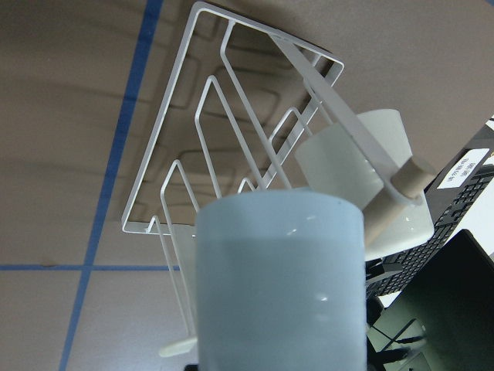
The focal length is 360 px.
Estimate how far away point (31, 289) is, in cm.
40.0
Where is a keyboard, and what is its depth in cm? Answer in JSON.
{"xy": [412, 259], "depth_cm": 84.2}
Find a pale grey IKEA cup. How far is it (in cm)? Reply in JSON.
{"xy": [282, 272], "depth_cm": 11.1}
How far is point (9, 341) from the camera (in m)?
0.459
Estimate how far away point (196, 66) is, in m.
0.272
